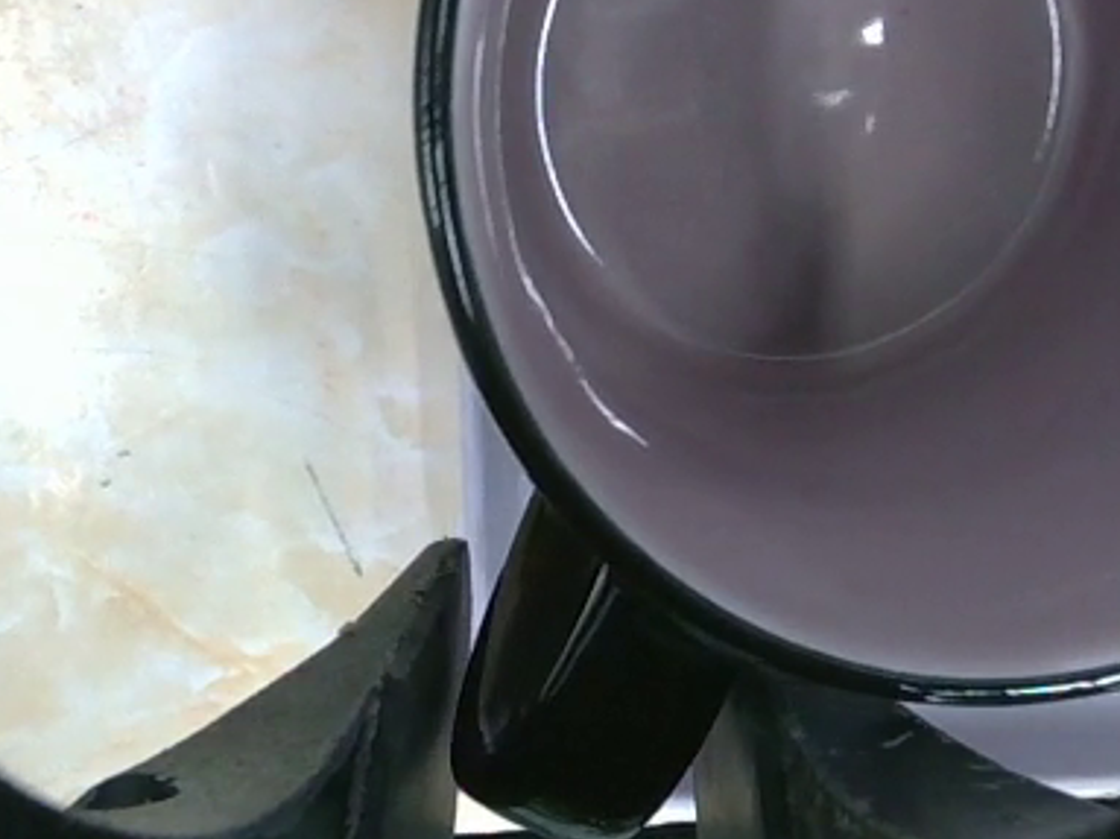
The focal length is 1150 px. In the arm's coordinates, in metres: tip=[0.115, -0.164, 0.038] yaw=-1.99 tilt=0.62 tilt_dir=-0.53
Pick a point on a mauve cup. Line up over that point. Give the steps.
Mauve cup: at (966, 165)
Where the gripper would land: (578, 575)
Error right in the image ≈ 0.055 m
Error up in the image ≈ 0.051 m
Image right, in the arm's axes = (cos(yaw), sin(yaw)) = (cos(-1.99), sin(-1.99)) = (-0.407, -0.913)
Image up, in the arm's axes = (-sin(yaw), cos(yaw)) = (0.913, -0.407)
Move = error right · image right + error up · image up = 0.055 · (-0.407, -0.913) + 0.051 · (0.913, -0.407) = (0.024, -0.071) m
Goal = tip + move = (0.115, -0.164) + (0.024, -0.071) = (0.139, -0.235) m
Distance to move = √(0.024² + (-0.071)²) = 0.075 m
Lined up already (within 0.02 m)? 0.075 ≥ 0.02, so no
